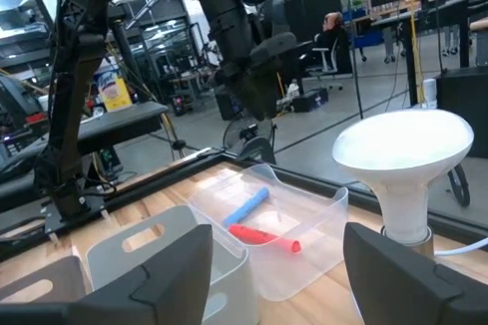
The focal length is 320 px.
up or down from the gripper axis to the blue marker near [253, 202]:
down
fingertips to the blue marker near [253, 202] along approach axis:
407 millimeters
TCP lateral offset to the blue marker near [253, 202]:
left: 8 millimeters
